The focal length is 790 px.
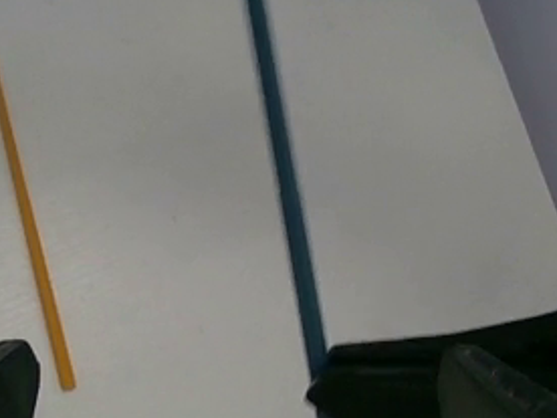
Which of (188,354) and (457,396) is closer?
(457,396)

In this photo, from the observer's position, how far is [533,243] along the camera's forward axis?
27.15 inches

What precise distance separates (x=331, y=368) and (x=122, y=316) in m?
0.231

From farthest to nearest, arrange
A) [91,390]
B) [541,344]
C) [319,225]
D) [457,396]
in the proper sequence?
[319,225] > [91,390] > [541,344] > [457,396]

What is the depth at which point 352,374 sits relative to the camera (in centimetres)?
22.0

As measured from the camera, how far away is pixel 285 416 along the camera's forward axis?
0.482 metres

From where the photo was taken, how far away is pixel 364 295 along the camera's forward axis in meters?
0.548

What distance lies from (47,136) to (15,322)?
0.104 meters

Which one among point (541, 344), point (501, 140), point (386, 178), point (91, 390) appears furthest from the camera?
point (501, 140)

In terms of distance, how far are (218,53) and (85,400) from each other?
240mm

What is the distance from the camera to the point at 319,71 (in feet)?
1.893

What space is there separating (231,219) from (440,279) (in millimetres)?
194

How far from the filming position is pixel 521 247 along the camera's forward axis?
2.221 feet

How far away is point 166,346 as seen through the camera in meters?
0.444

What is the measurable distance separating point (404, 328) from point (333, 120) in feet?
0.517

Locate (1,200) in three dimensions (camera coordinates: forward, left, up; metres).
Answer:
(0.407, 0.143, 0.004)

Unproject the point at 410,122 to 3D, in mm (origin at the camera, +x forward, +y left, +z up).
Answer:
(625, -103, 67)

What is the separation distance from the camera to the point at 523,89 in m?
0.769

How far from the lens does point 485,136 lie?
0.683m

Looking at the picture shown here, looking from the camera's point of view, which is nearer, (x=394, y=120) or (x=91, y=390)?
(x=91, y=390)

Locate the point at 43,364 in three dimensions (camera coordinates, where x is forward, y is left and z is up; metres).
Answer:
(0.398, 0.120, -0.080)

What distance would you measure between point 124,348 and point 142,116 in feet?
0.456

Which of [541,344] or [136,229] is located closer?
[541,344]
